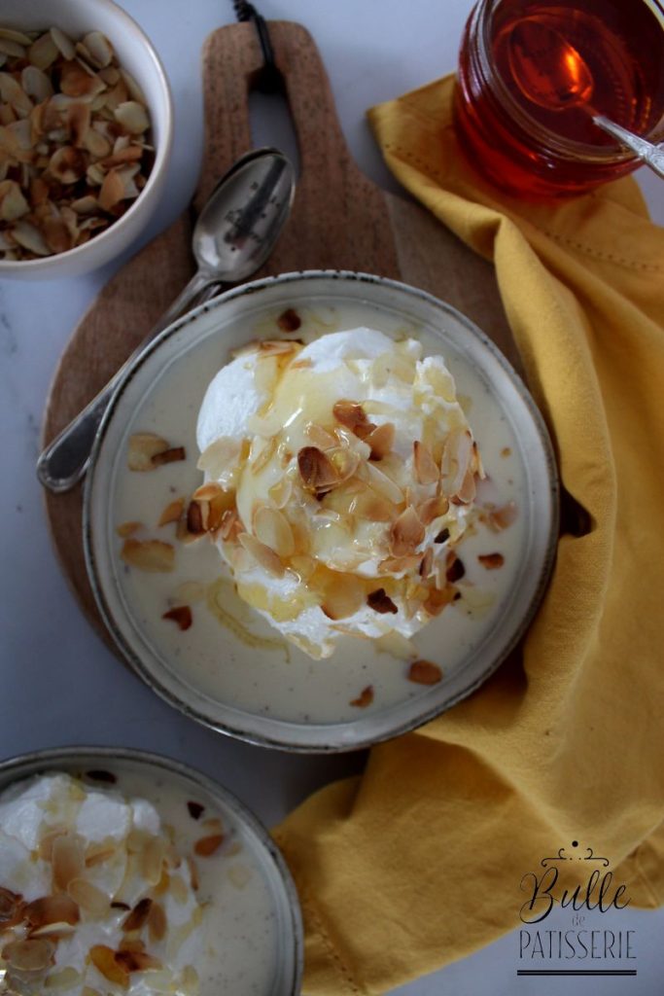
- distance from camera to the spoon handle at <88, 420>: 41.7 cm.
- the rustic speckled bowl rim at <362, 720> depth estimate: 41.9 cm.
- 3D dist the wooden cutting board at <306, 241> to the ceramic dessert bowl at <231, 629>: 14.0 cm.
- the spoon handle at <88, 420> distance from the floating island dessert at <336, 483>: 10.0 cm.
